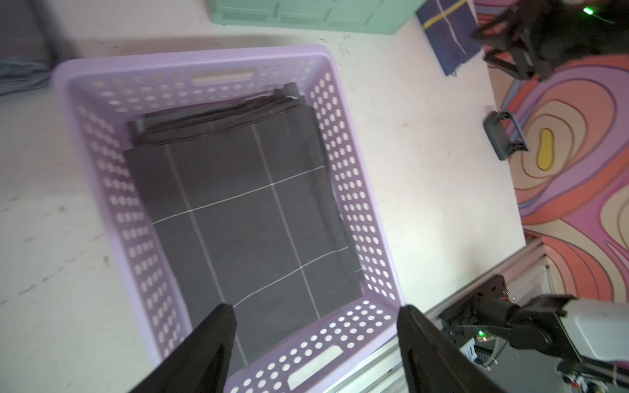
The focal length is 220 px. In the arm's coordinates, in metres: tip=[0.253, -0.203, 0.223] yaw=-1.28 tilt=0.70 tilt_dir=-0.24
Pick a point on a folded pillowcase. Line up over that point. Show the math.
Folded pillowcase: at (244, 210)
Spot straight below the gripper: (257, 259)
Offset right in the picture ≈ -0.015 m
Offset up in the picture ≈ 0.051 m
Picture right, in the arm's axes = (cos(yaw), sin(yaw)) = (cos(-1.28), sin(-1.28)) = (0.287, -0.958)
Picture up, in the arm's axes = (-sin(yaw), cos(yaw)) = (0.958, 0.287)
Move = offset right × picture right + offset up × picture up = -0.015 × (0.287, -0.958) + 0.051 × (0.958, 0.287) = (0.045, 0.029) m
New position = tip + move = (0.253, -0.203) + (0.045, 0.029) = (0.298, -0.174) m
Length of the move = √(0.045² + 0.029²) = 0.054 m
Lined up before moving (within 0.02 m)? 0.054 ≥ 0.02, so no
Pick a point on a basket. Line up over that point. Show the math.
Basket: at (354, 190)
Spot straight below the gripper: (257, 259)
Offset right in the picture ≈ 0.122 m
Offset up in the picture ≈ 0.076 m
Picture right, in the arm's axes = (cos(yaw), sin(yaw)) = (cos(-1.28), sin(-1.28)) = (0.287, -0.958)
Picture up, in the arm's axes = (-sin(yaw), cos(yaw)) = (0.958, 0.287)
Move = offset right × picture right + offset up × picture up = 0.122 × (0.287, -0.958) + 0.076 × (0.958, 0.287) = (0.108, -0.095) m
New position = tip + move = (0.253, -0.203) + (0.108, -0.095) = (0.361, -0.298) m
Length of the move = √(0.108² + (-0.095)²) = 0.144 m
Lined up before moving (within 0.02 m)? 0.144 ≥ 0.02, so no
